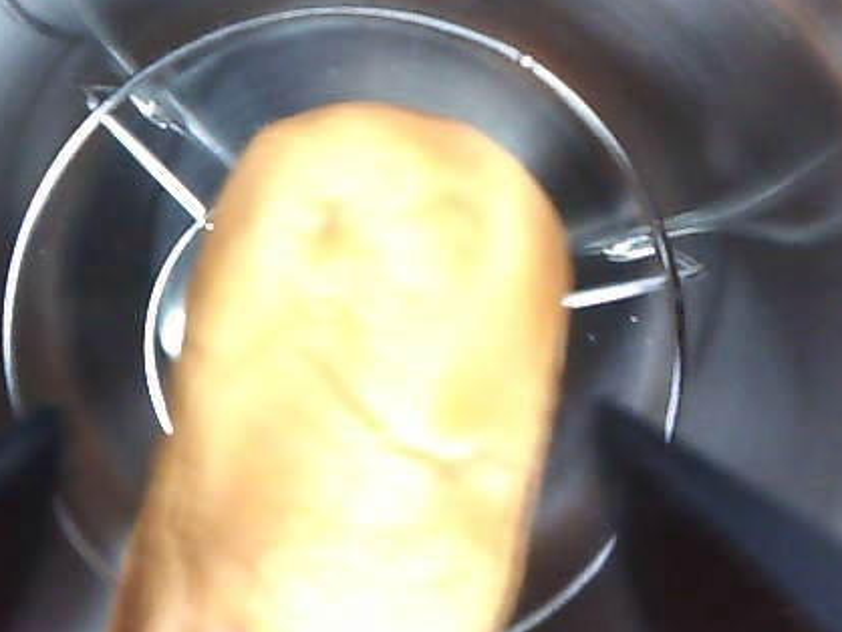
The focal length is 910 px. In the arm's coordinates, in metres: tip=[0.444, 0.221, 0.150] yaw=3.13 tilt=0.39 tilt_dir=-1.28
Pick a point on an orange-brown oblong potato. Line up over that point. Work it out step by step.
Orange-brown oblong potato: at (361, 421)
Going straight down, the gripper lands at: (333, 432)
Error right in the image ≈ 0.006 m
Error up in the image ≈ 0.006 m
Image right, in the arm's axes = (cos(yaw), sin(yaw)) = (cos(3.13), sin(3.13)) = (-1.000, 0.012)
Image up, in the arm's axes = (-sin(yaw), cos(yaw)) = (-0.012, -1.000)
Move = error right × image right + error up × image up = 0.006 × (-1.000, 0.012) + 0.006 × (-0.012, -1.000) = (-0.006, -0.006) m
Goal = tip + move = (0.444, 0.221) + (-0.006, -0.006) = (0.438, 0.215) m
Length of the move = √((-0.006)² + (-0.006)²) = 0.008 m
Lined up before the move (within 0.02 m)? 0.008 < 0.02, so yes
